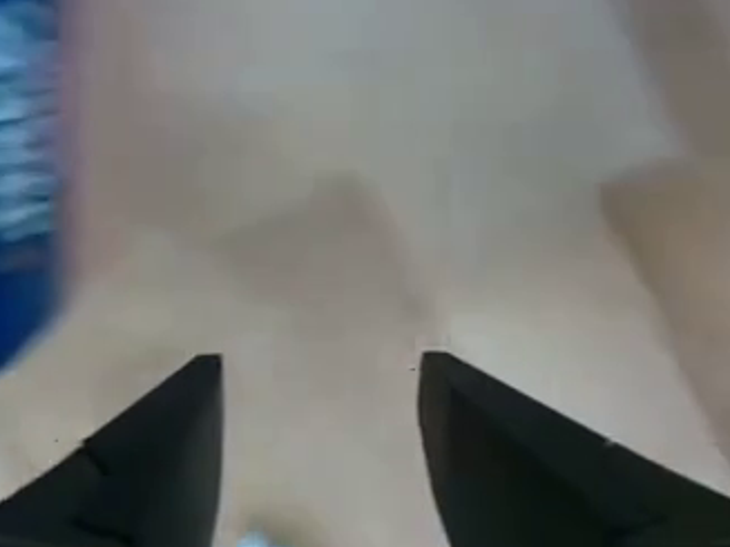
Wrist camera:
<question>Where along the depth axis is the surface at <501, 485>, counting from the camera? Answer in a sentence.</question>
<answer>The range from the camera to the surface at <501, 485> is 0.082 m.</answer>
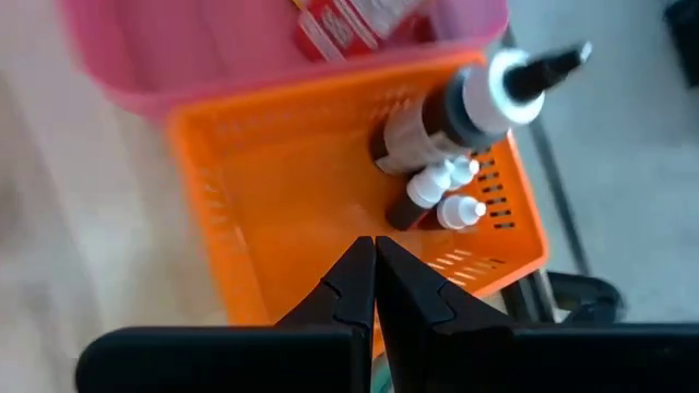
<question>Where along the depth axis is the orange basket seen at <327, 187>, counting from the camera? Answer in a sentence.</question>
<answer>The range from the camera to the orange basket seen at <327, 187> is 0.200 m.</answer>
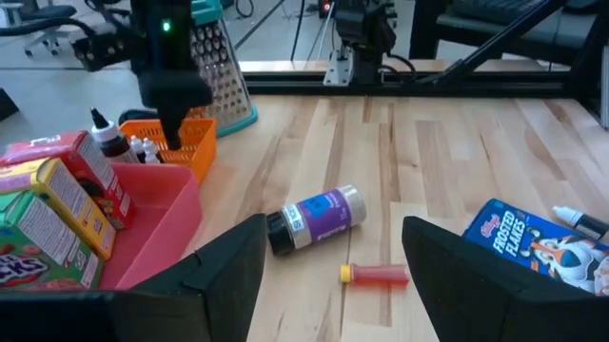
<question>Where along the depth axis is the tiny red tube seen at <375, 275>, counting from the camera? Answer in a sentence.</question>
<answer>The range from the camera to the tiny red tube seen at <375, 275> is 0.297 m.</answer>
